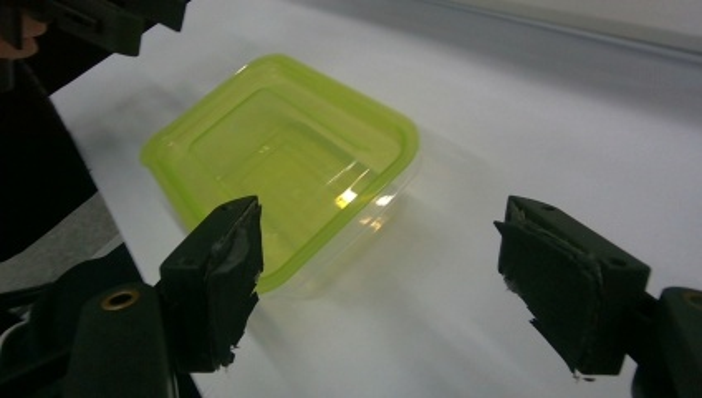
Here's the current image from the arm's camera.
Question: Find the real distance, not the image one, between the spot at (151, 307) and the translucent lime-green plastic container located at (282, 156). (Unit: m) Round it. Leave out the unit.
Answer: 0.20

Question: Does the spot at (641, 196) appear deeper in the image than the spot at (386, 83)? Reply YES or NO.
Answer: NO

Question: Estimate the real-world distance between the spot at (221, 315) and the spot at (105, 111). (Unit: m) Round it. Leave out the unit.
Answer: 0.39

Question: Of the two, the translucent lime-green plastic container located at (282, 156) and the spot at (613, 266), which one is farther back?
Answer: translucent lime-green plastic container located at (282, 156)

